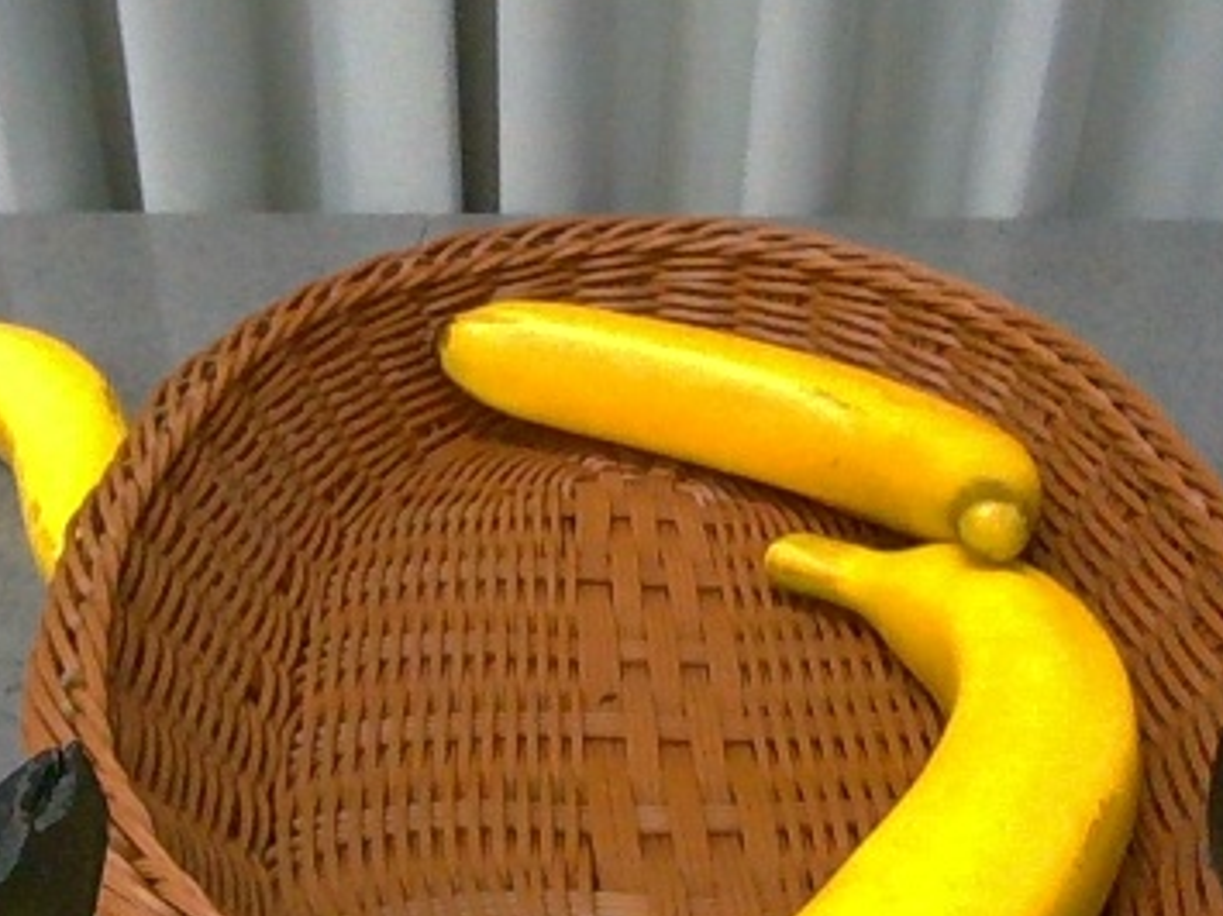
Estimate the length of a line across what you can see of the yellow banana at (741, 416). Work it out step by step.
Physical size ≈ 3.7 cm
Edges: (726, 468), (764, 343)
Size in the image = √((764 - 726)² + (468 - 343)²) = 131 px
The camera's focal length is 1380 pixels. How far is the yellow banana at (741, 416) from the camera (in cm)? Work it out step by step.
Distance from the camera = focal length × physical size / size in the image = 1380 × 3.7 / 131 = 39.0 cm
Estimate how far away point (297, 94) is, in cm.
65.4
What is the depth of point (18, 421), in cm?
40.5
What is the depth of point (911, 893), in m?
0.226
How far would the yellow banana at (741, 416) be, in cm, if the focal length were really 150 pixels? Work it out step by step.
Distance from the camera = focal length × physical size / size in the image = 150 × 3.7 / 131 = 4.2 cm
